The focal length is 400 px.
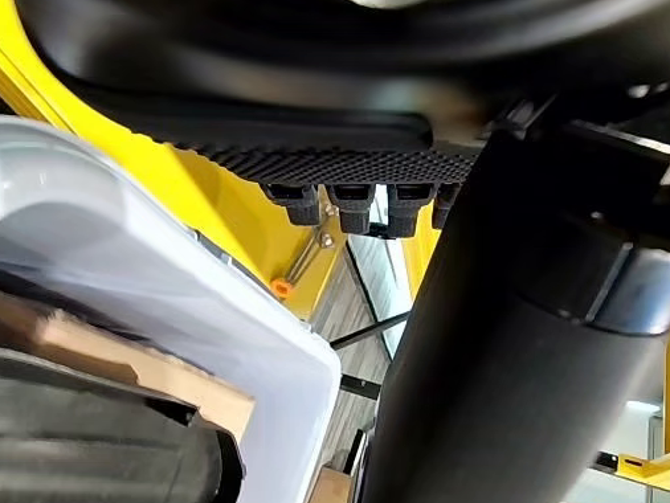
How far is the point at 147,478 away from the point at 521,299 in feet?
1.089

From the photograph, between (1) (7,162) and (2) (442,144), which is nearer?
(2) (442,144)

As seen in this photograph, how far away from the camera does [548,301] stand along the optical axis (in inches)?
2.21

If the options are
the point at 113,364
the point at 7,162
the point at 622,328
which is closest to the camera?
the point at 622,328

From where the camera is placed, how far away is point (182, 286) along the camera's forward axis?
0.252 metres

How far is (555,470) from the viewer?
67 millimetres

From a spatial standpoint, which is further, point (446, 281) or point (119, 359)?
point (119, 359)

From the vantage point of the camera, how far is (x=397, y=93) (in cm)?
5.7

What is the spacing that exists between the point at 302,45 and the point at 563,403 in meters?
0.067

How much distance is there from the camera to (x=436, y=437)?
72 mm

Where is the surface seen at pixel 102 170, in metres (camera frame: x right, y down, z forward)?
(-0.090, -0.032, 0.171)

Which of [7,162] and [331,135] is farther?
[7,162]

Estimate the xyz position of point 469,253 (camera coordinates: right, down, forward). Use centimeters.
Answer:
(2.2, 0.0, 6.3)

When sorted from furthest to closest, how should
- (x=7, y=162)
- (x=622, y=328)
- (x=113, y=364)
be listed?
(x=113, y=364) → (x=7, y=162) → (x=622, y=328)

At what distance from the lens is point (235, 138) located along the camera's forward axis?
6.8cm

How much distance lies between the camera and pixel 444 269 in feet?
0.224

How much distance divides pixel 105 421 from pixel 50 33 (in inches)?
10.69

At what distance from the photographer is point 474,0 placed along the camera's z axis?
0.046 meters

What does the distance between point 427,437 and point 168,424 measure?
0.289 meters

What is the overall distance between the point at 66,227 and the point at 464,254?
0.178 meters

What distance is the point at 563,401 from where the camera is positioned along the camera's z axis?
0.062m

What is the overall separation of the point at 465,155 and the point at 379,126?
0.021 metres

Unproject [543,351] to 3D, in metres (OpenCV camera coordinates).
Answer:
(0.033, 0.016, 0.060)
